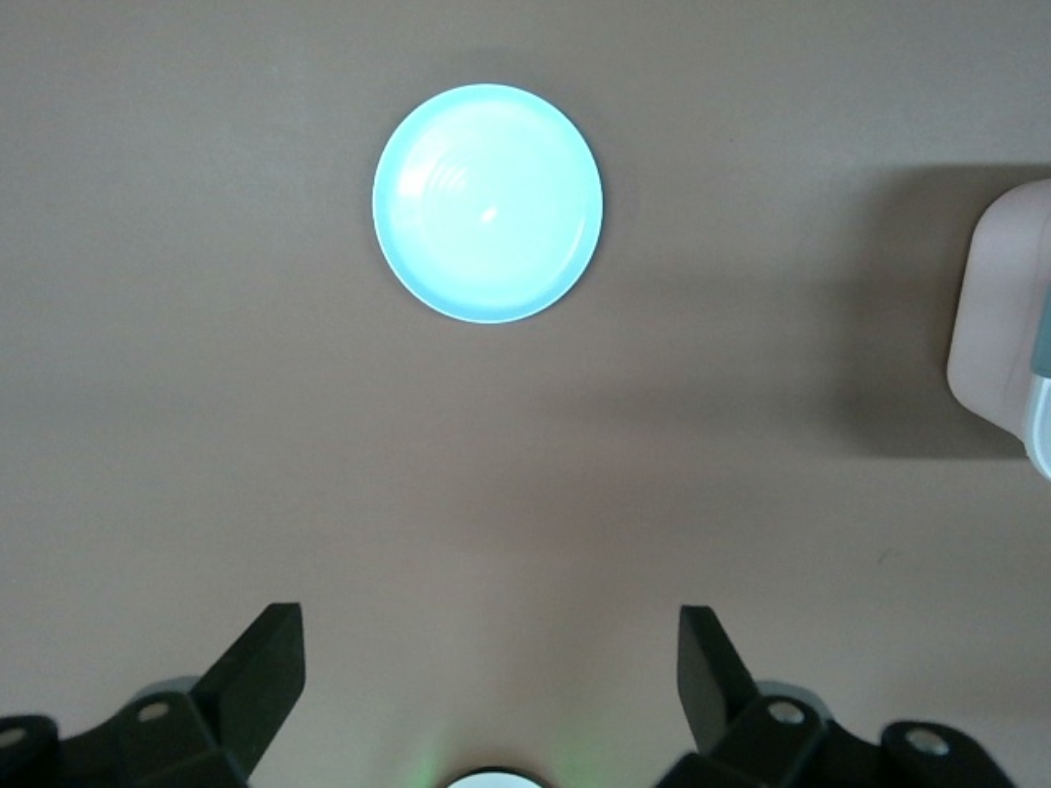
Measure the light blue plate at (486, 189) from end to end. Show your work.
True size ~ 18.5 cm
Endpoints: (487, 86), (487, 322)
Size in the image = 322 - 86 = 236 px
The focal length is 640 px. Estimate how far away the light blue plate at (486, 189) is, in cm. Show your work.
Depth = focal length * true size / size in the image = 640 * 18.5 / 236 = 50.2 cm
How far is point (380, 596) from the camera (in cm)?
62.9
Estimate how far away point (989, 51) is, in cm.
49.6
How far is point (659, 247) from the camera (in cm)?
53.8
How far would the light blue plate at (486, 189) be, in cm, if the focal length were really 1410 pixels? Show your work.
Depth = focal length * true size / size in the image = 1410 * 18.5 / 236 = 110.5 cm
